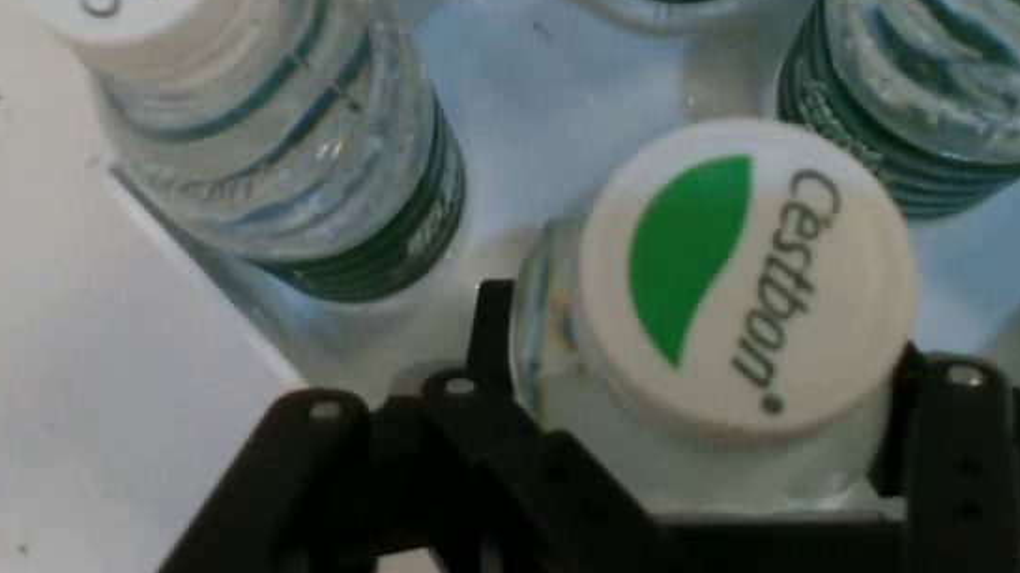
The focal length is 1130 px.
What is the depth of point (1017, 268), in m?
0.31
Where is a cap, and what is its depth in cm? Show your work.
Pixel: (747, 289)
Opposite edges: (579, 280), (916, 280)
Span in the image = 916 - 579 = 337 px
Real span ≈ 4.0 cm
Depth = focal length * real span / span in the image = 1130 * 4.0 / 337 = 13.4 cm
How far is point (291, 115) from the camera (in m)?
0.19
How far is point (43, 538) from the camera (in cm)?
32.8
